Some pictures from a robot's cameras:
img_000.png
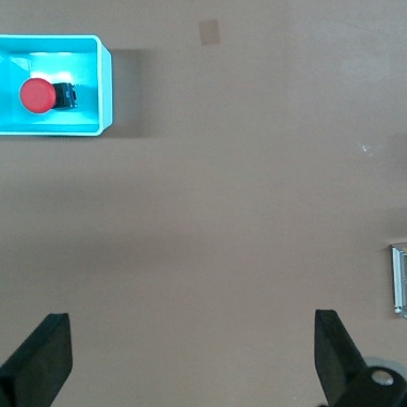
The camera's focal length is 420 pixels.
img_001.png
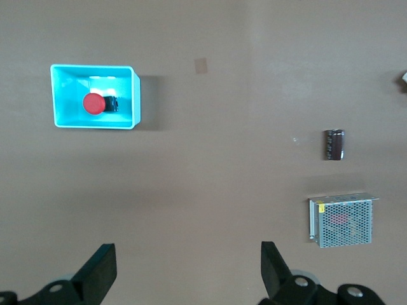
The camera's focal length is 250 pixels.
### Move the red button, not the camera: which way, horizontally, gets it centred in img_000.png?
Right.

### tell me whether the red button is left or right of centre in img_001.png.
Left.

